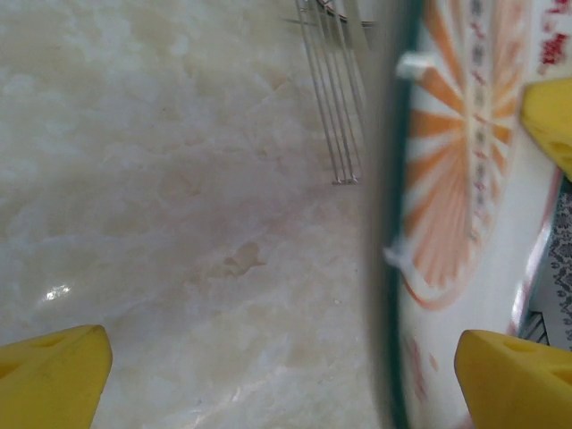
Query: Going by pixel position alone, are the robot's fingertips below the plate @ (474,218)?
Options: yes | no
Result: yes
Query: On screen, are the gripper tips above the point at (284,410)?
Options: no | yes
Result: yes
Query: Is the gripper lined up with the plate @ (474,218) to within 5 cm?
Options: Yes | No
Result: No
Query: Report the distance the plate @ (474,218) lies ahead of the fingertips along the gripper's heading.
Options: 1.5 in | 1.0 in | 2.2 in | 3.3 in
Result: 2.2 in
